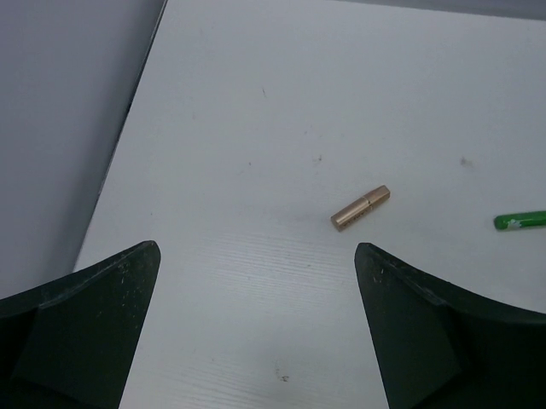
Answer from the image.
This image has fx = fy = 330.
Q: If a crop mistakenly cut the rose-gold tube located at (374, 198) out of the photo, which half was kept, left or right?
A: left
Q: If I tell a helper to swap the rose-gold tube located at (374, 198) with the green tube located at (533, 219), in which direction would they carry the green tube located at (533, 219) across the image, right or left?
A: left
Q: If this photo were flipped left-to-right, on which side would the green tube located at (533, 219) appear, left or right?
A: left
